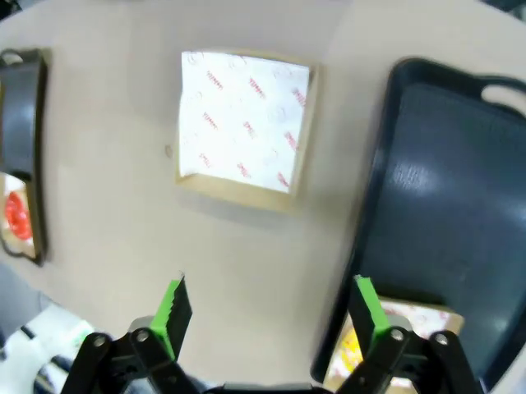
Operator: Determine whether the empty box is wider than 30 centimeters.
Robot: no
